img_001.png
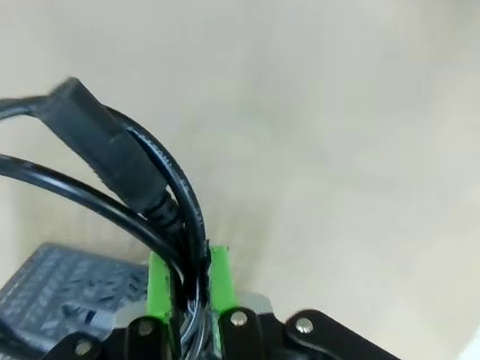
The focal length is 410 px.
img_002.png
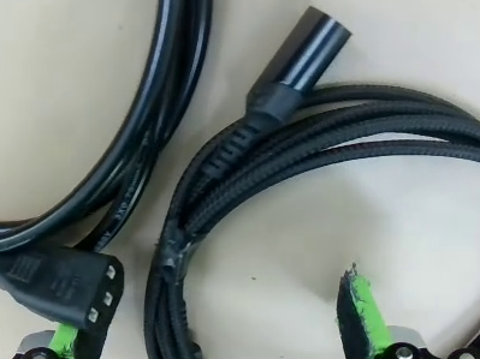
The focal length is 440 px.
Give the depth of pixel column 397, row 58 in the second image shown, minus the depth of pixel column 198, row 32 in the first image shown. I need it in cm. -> -16.5
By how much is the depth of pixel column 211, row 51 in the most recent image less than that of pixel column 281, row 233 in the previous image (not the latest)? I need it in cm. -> 24.3
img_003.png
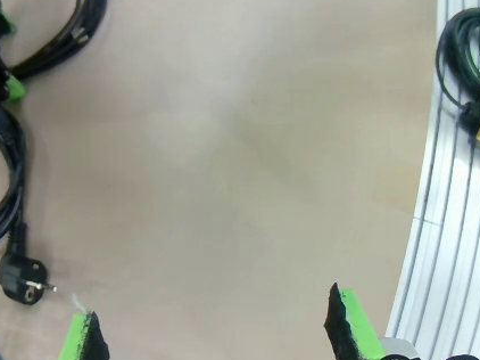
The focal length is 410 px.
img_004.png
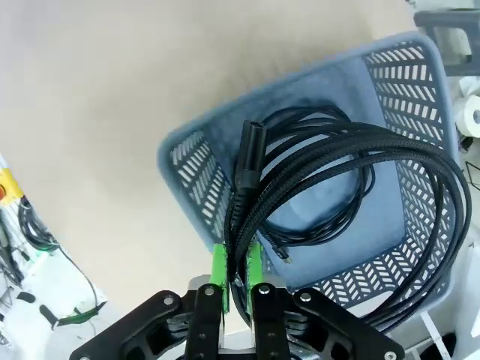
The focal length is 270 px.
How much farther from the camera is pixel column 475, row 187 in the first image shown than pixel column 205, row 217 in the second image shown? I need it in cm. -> 21.3
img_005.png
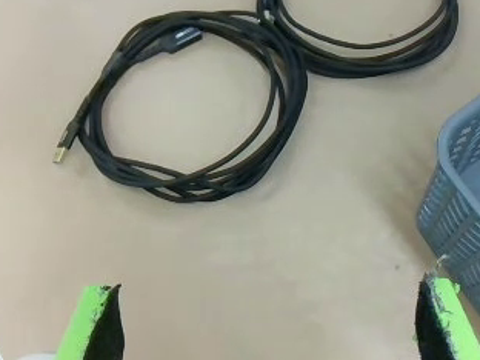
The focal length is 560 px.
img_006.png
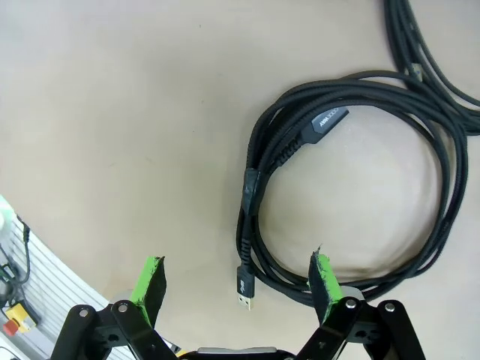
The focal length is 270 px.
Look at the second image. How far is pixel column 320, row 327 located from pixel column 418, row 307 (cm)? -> 4.2
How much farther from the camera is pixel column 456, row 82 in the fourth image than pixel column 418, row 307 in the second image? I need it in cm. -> 82.9
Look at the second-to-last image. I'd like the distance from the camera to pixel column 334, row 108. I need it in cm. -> 41.5
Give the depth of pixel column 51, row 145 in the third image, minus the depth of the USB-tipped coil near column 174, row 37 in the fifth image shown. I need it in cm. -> -10.9
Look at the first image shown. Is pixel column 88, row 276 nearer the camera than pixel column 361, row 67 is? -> no
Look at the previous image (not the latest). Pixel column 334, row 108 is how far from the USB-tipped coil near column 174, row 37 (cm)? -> 14.2
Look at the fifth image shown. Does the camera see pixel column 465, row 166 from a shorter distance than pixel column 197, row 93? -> yes
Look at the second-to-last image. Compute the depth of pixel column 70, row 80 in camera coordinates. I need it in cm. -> 44.9
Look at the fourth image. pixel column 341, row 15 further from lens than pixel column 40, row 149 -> no
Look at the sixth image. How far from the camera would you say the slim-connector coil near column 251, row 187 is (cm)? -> 17.1
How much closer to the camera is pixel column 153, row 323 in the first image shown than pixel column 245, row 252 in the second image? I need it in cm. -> 4.4
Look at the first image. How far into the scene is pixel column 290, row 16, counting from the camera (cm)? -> 28.3
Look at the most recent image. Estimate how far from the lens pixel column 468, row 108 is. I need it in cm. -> 13.7
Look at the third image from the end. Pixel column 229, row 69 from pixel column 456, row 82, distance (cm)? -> 139.8
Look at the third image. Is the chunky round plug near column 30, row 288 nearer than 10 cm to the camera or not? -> no
